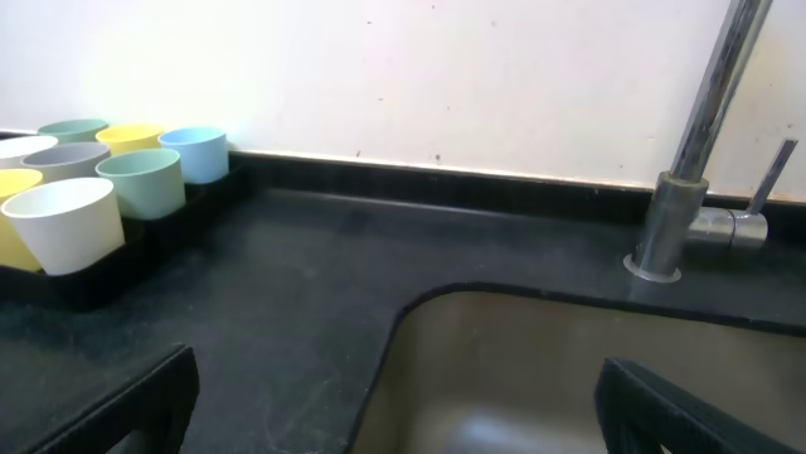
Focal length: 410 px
The faucet right of the gripper? Answer yes or no. -> Yes
find the forward offset of the yellow cup near (23,260) from the fingertips along the tool axis
Roughly is fine. -> 9 inches
Test item: indicate whether the yellow cup near (23,260) is located left or right of the gripper. -> Left
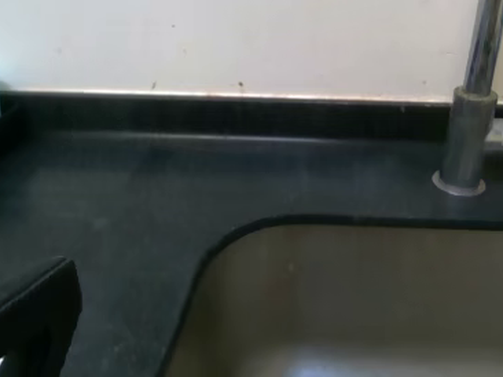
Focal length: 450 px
The faucet right of the gripper? Answer yes or no. -> Yes
find the forward offset of the faucet from the fingertips along the tool axis
Roughly is fine. -> 11 inches
